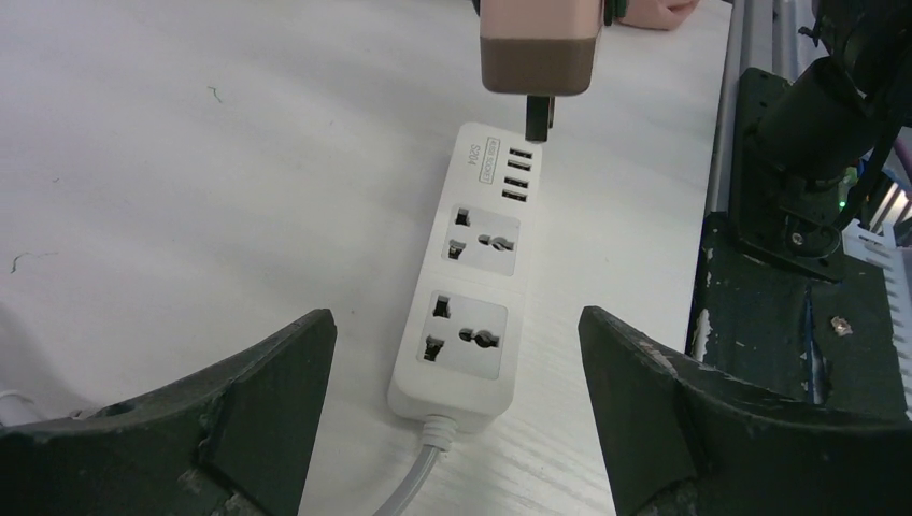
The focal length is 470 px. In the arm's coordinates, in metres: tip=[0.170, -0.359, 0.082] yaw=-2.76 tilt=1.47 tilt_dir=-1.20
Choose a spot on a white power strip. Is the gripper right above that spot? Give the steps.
White power strip: at (474, 312)
Spot straight below the gripper: (444, 366)
Offset right in the picture ≈ 0.013 m
Offset up in the picture ≈ 0.024 m
Picture right, in the arm's axes = (cos(yaw), sin(yaw)) = (cos(-2.76), sin(-2.76)) = (-0.928, -0.372)
Picture up, in the arm's axes = (-sin(yaw), cos(yaw)) = (0.372, -0.928)
Move = offset right × picture right + offset up × picture up = 0.013 × (-0.928, -0.372) + 0.024 × (0.372, -0.928) = (-0.003, -0.027) m
New position = tip + move = (0.170, -0.359) + (-0.003, -0.027) = (0.167, -0.386) m
Distance to move = √((-0.003)² + (-0.027)²) = 0.027 m
Lined up (within 0.02 m)? 0.027 ≥ 0.02, so no
